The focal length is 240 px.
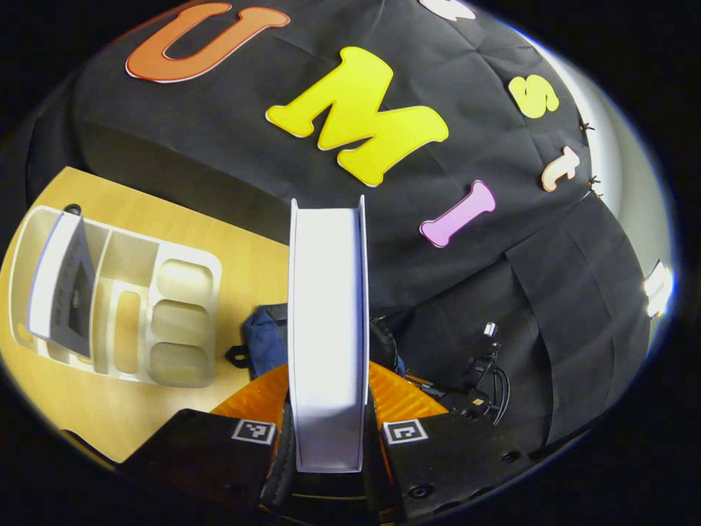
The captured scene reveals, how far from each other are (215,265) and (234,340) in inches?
9.40

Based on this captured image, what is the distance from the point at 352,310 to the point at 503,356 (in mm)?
1164

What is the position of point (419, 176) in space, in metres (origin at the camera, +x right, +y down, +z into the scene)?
(0.174, -0.244, 0.529)

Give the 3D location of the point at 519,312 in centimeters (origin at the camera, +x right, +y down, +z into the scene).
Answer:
(72.4, 23.0, 78.4)

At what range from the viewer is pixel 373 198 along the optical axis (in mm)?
576

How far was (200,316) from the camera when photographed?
28.6cm

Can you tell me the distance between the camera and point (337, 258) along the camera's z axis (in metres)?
0.112

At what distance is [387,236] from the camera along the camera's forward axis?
701 millimetres

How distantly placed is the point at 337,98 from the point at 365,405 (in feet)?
1.611

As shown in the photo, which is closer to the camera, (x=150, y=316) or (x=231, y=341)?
(x=150, y=316)

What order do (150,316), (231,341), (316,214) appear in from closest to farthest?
(316,214)
(150,316)
(231,341)

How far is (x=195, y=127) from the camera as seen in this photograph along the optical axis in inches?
12.08

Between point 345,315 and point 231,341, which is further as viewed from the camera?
point 231,341

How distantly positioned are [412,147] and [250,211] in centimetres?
44.5

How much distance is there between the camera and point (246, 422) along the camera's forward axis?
6.0cm

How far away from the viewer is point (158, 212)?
0.442 metres

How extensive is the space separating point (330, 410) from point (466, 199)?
26.08 inches

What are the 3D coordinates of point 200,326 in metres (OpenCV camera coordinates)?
(-0.221, 0.106, 0.283)

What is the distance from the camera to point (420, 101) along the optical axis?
0.354 meters

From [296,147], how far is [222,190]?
21.5cm

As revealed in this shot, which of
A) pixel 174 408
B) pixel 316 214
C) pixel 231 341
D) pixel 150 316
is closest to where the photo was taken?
pixel 316 214

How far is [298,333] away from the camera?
100mm
